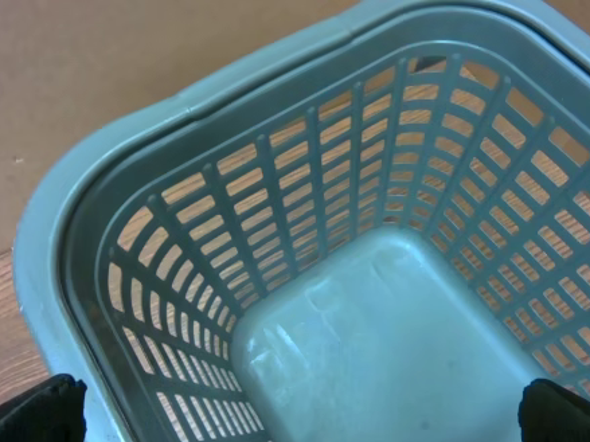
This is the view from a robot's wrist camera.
The side-to-side move that centers the gripper on the basket near (414, 221) is 101 mm to the right.
For the fingertips to be even with the basket near (414, 221), the arm must advance 341 mm.
